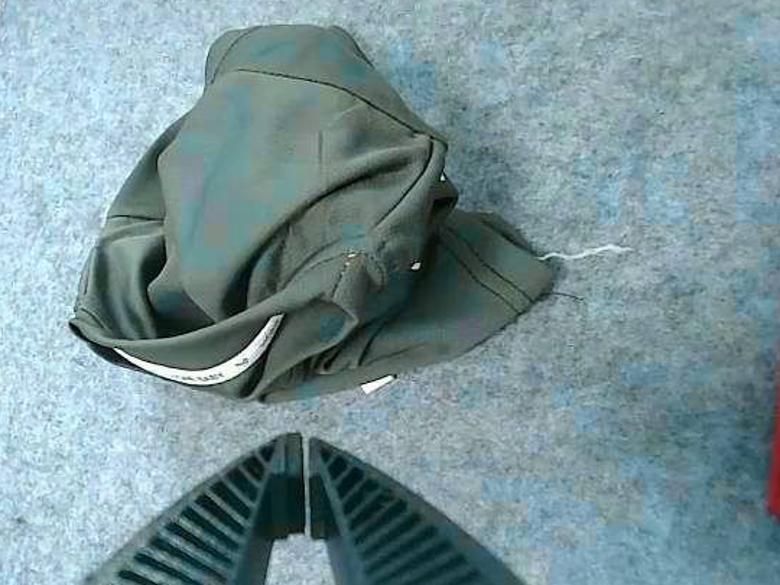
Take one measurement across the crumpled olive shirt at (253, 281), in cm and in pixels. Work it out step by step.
True size: about 13.4 cm
Edge pixels: (151, 375), (427, 124)
Size in pixels = sqrt((427 - 151)^2 + (375 - 124)^2) = 373 px
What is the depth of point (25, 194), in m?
0.37
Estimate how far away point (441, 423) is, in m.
0.25
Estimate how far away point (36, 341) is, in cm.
34.0
